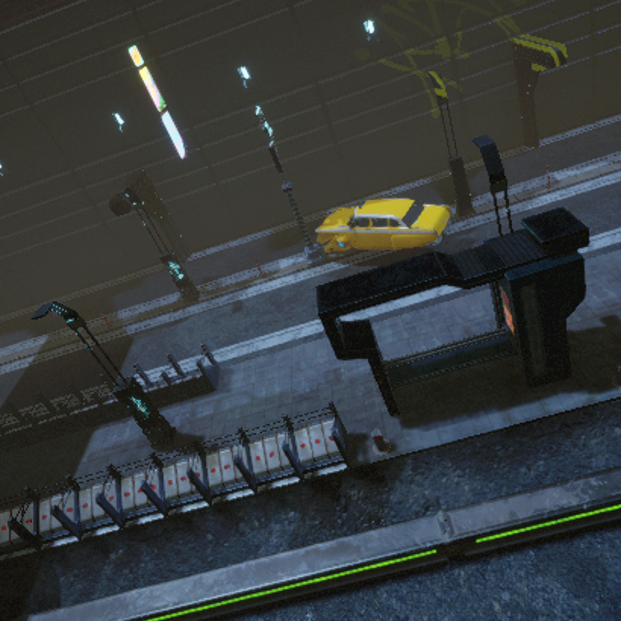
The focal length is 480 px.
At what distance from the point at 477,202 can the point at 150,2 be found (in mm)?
15594

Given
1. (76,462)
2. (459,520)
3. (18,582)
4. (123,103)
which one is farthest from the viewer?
(123,103)

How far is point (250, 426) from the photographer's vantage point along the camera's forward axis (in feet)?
47.1

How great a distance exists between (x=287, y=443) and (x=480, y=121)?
17.3 m

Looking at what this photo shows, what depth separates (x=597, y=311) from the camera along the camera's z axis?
13096 mm

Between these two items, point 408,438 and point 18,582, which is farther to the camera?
point 18,582

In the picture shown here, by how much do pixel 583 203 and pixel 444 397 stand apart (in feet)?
32.4

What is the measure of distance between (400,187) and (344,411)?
13.4 meters

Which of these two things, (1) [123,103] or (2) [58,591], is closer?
(2) [58,591]

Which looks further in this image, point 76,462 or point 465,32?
point 465,32

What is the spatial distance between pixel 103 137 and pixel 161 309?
8327 millimetres

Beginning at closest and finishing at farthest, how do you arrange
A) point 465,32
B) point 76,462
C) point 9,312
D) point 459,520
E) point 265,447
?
point 459,520 < point 265,447 < point 76,462 < point 465,32 < point 9,312

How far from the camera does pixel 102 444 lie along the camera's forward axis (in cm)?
1598

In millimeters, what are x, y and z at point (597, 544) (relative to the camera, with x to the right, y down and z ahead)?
(5747, 4587, 10155)

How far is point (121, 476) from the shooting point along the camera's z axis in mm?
13572

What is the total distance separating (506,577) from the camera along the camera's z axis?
406 inches

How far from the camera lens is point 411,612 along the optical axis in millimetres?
10498

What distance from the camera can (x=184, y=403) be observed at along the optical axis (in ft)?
52.9

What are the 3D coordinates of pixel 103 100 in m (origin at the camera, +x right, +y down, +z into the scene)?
(-9.05, -9.27, 20.54)

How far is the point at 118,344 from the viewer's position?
67.0ft

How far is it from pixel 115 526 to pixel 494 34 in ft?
72.8

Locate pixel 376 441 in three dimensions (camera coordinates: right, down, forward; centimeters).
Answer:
(159, 304, 1201)

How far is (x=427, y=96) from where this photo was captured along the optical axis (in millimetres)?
20576
